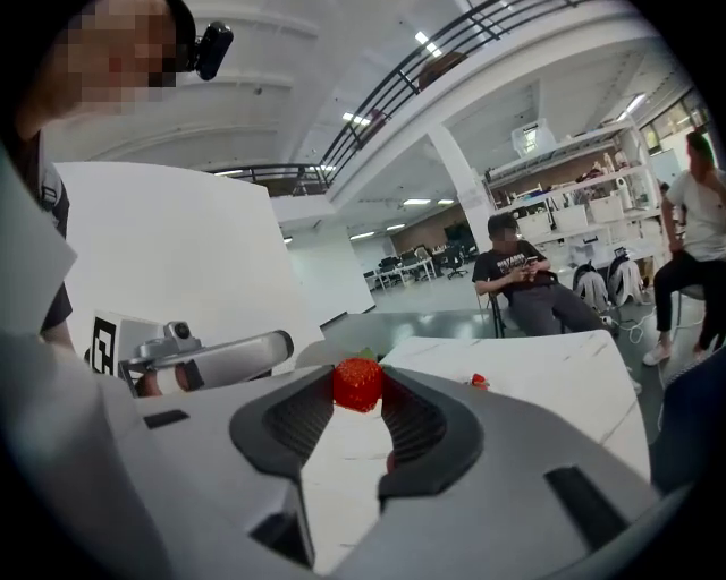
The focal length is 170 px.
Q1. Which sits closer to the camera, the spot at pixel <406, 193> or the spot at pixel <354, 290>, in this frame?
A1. The spot at pixel <406, 193>

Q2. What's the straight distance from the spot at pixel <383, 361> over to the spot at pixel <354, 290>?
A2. Approx. 14.1 ft

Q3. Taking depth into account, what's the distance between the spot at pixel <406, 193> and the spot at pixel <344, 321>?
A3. Approx. 11.9 ft

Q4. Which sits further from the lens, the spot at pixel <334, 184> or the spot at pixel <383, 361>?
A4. The spot at pixel <334, 184>

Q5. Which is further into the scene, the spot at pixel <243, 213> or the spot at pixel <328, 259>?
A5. The spot at pixel <328, 259>

